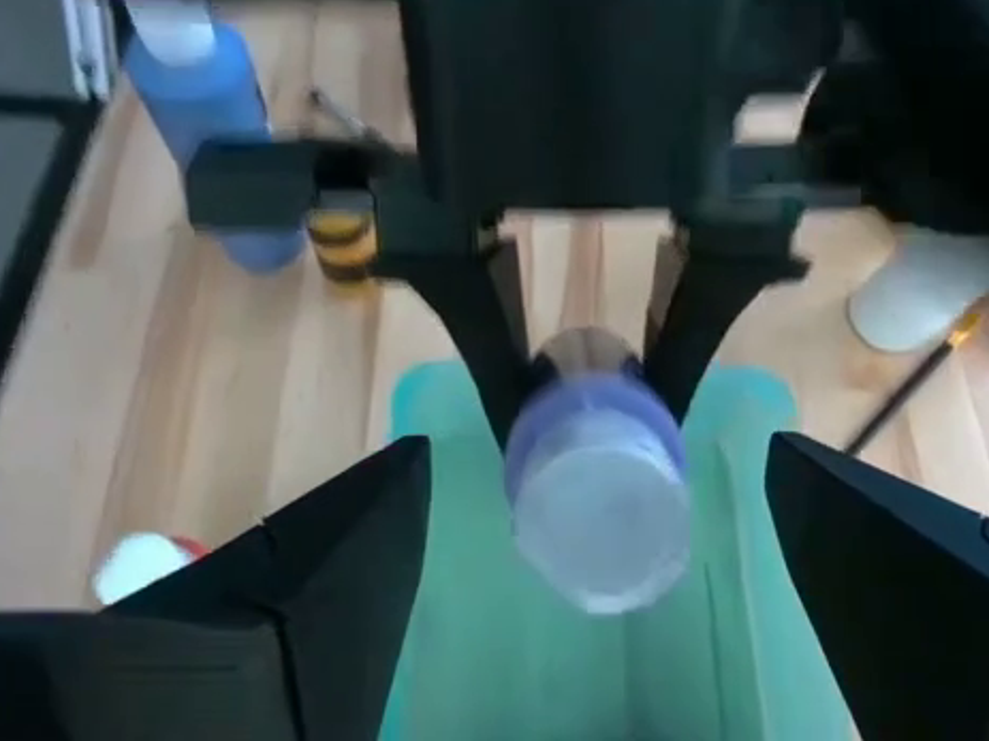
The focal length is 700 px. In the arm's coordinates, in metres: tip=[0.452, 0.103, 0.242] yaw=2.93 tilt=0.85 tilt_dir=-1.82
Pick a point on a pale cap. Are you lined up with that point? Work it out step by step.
Pale cap: pixel (601, 502)
Spot straight below the gripper: (617, 469)
Offset right in the picture ≈ -0.003 m
Offset up in the picture ≈ -0.006 m
Picture right, in the arm's axes = (cos(yaw), sin(yaw)) = (cos(2.93), sin(2.93)) = (-0.978, 0.210)
Picture up, in the arm's axes = (-sin(yaw), cos(yaw)) = (-0.210, -0.978)
Move = offset right * picture right + offset up * picture up = -0.003 * (-0.978, 0.210) + (-0.006) * (-0.210, -0.978) = (0.004, 0.005) m
New position = tip + move = (0.452, 0.103) + (0.004, 0.005) = (0.456, 0.108) m
Distance to move = sqrt(0.004^2 + 0.005^2) = 0.006 m
Lined up (within 0.02 m)? 0.006 < 0.02, so yes
